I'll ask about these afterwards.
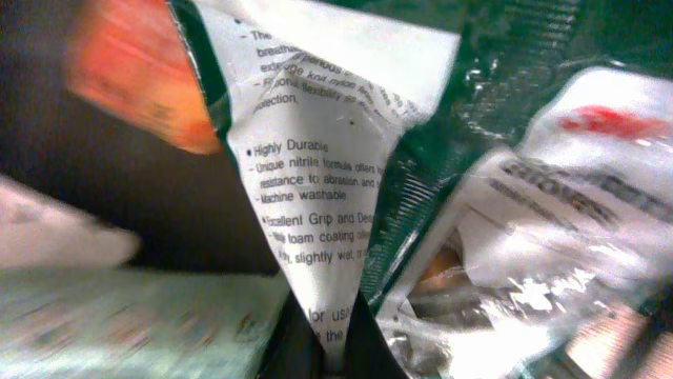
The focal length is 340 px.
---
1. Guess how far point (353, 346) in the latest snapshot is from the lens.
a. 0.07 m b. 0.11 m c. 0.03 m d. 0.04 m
a
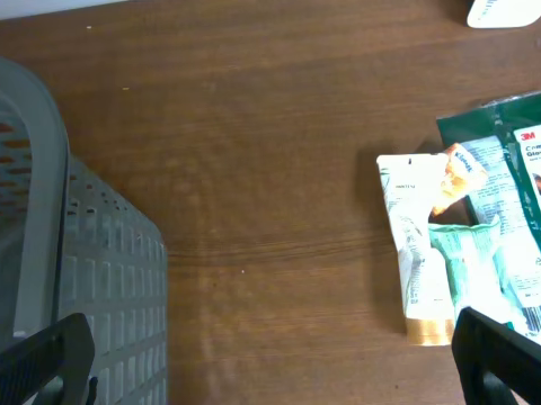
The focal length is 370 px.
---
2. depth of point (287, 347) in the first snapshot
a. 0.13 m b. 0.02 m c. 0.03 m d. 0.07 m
d
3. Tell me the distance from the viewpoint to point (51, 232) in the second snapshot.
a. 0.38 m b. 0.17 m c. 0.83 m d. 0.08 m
b
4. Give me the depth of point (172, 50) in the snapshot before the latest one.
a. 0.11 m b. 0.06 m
a
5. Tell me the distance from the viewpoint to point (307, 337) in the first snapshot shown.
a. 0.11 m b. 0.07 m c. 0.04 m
b
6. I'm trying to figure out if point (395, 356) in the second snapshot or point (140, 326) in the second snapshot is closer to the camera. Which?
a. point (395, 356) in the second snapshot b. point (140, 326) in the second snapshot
b
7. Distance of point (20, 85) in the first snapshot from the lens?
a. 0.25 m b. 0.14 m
b
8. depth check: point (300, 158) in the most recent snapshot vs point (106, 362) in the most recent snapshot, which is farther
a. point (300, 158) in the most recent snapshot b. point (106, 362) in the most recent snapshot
a
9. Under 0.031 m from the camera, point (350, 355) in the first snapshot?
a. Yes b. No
b
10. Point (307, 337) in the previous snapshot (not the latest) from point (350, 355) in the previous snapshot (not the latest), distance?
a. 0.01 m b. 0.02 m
a
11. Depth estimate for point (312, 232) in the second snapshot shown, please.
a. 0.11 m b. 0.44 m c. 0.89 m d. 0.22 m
b
